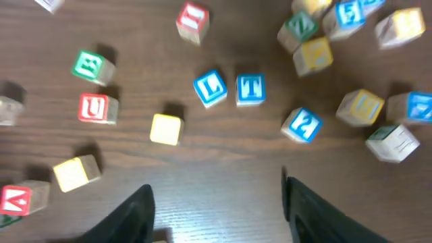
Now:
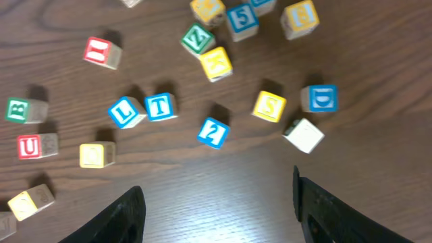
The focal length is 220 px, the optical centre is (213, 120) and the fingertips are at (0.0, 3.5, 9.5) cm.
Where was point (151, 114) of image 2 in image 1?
[242, 94]
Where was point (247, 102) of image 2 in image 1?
[333, 101]
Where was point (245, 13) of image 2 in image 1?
[353, 8]
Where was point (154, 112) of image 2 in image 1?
[245, 92]
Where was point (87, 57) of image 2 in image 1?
[180, 21]
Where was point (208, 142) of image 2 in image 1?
[298, 133]
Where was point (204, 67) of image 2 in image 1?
[304, 55]
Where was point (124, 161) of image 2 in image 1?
[191, 143]
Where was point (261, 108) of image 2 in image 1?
[358, 107]
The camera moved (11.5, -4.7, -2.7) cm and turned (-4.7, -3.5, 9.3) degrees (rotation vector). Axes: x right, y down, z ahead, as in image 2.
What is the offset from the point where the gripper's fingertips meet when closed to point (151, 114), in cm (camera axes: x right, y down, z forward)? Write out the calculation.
In image 1: (242, 94)
Lens distortion: small
With the camera's turn undone = (242, 94) rotated by (4.7, 3.5, -9.3) degrees = (250, 70)
Shift in x = 250 - 151 = 99 px
Pixels from centre = 250 - 213 = 37 px
Depth = (focal length * move right - pixels from centre * move ahead) / shift = (220 * 11.5 - 37 * (-2.7)) / 99 = (2530 - (-99.9)) / 99 = 2629.9 / 99 = 26.6 cm
Right of the camera = (x - centre x) * depth / focal length = (151 - 213) * 26.6 / 220 = -7.5 cm
Down from the camera = (y - centre y) * depth / focal length = (114 - 120) * 26.6 / 220 = -0.7 cm
Offset = (right, down, depth) - fingertips = (-7.5, -0.7, 26.6) - (0.0, 3.5, 9.5) = (-7.5, -4.2, 17.1) cm
Between the fingers? no
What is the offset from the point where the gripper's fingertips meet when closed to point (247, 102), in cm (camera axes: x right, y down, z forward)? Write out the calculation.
In image 1: (333, 101)
Lens distortion: small
With the camera's turn undone = (333, 101) rotated by (4.7, 3.5, -9.3) degrees = (346, 60)
Shift in x = 346 - 247 = 99 px
Pixels from centre = 346 - 213 = 133 px
Depth = (focal length * move right - pixels from centre * move ahead) / shift = (220 * 11.5 - 133 * (-2.7)) / 99 = (2530 - (-359.1)) / 99 = 2889.1 / 99 = 29.2 cm
Right of the camera = (x - centre x) * depth / focal length = (247 - 213) * 29.2 / 220 = 4.5 cm
Down from the camera = (y - centre y) * depth / focal length = (102 - 120) * 29.2 / 220 = -2.4 cm
Offset = (right, down, depth) - fingertips = (4.5, -2.4, 29.2) - (0.0, 3.5, 9.5) = (4.5, -5.9, 19.7) cm
Between the fingers? no
